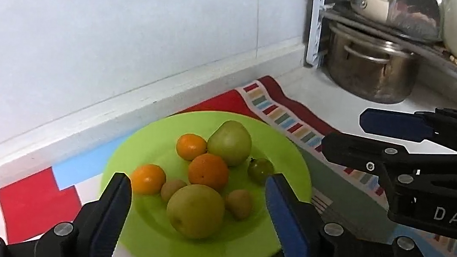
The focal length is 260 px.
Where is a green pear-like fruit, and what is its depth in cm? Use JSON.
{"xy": [230, 147], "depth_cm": 27.4}
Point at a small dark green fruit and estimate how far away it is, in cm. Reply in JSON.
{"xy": [260, 170], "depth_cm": 26.2}
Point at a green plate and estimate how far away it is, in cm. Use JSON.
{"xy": [158, 242], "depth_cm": 21.2}
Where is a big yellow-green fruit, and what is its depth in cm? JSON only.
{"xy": [195, 216], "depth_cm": 20.1}
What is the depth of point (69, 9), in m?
0.244
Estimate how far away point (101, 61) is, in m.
0.294
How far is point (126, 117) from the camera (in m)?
0.332
